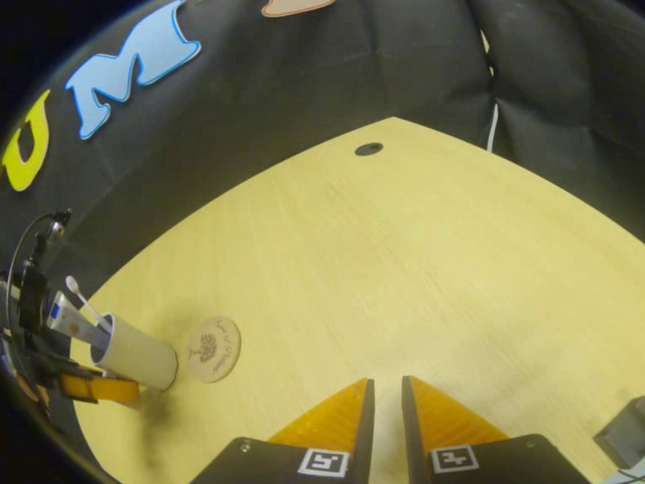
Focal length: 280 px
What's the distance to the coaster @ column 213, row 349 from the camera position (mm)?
282
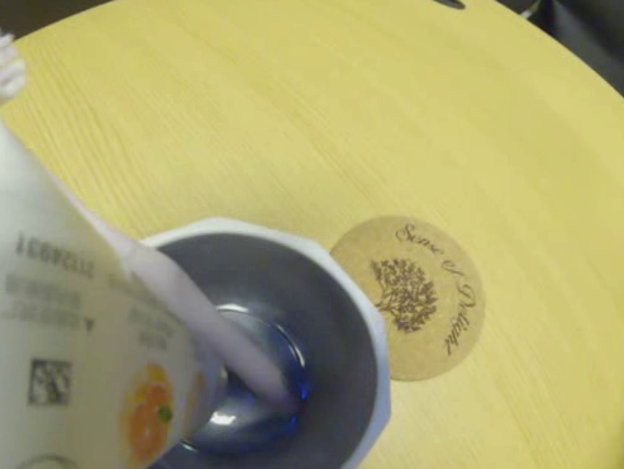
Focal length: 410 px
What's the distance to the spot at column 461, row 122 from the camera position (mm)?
306
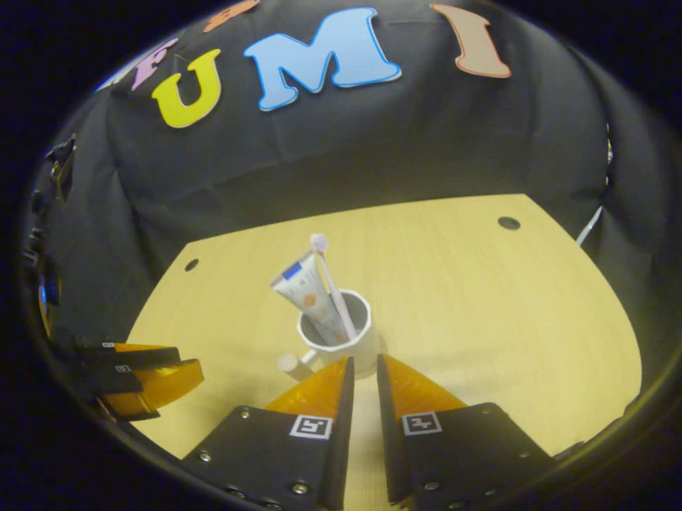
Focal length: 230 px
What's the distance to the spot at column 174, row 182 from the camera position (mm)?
622
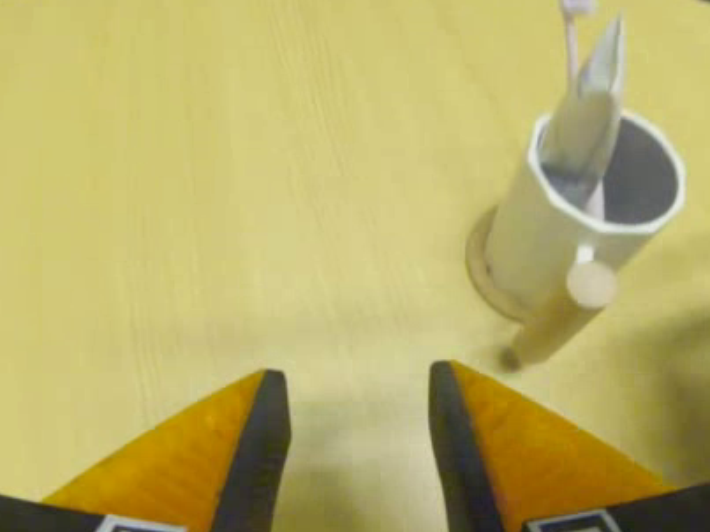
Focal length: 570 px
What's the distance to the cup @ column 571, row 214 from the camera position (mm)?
253
